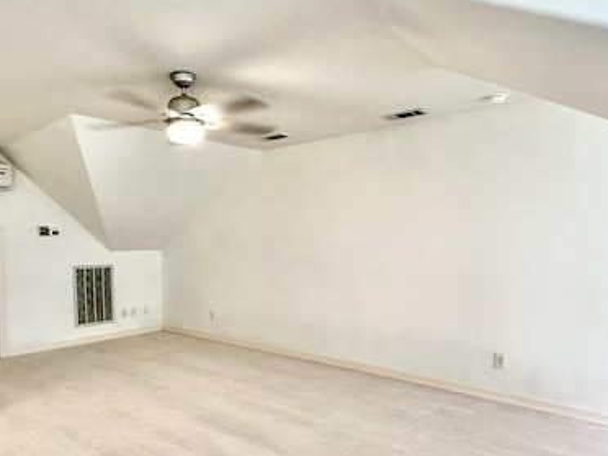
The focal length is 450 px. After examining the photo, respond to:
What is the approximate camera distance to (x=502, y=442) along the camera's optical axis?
3222 millimetres

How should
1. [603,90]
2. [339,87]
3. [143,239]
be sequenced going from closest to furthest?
[603,90] → [339,87] → [143,239]

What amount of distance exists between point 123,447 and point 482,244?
346 cm

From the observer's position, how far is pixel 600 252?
3.75 metres

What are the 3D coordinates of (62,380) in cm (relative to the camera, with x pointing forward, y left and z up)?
(428, 251, -158)

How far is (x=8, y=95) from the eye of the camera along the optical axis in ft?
11.5

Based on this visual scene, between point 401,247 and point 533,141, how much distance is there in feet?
4.79

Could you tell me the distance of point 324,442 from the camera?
10.1ft

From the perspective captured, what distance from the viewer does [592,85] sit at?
203cm

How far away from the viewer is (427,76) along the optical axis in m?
3.38

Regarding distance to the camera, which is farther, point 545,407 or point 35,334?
point 35,334

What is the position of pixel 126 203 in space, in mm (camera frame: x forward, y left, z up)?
(5477, 2243, 289)

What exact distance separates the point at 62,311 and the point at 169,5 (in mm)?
4857

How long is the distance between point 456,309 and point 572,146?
5.40 ft

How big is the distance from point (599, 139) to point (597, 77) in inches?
87.3

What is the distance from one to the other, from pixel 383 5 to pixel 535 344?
10.2 feet

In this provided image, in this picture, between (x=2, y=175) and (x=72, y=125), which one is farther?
(x=2, y=175)

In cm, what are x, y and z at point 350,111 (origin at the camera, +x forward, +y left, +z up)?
(425, -39, 102)

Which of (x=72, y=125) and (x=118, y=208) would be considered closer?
(x=72, y=125)

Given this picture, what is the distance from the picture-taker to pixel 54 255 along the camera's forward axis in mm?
5706

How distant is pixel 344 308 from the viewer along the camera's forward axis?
16.8ft

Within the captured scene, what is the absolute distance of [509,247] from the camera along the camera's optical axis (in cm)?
413

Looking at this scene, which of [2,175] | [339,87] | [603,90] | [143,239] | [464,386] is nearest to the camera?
[603,90]
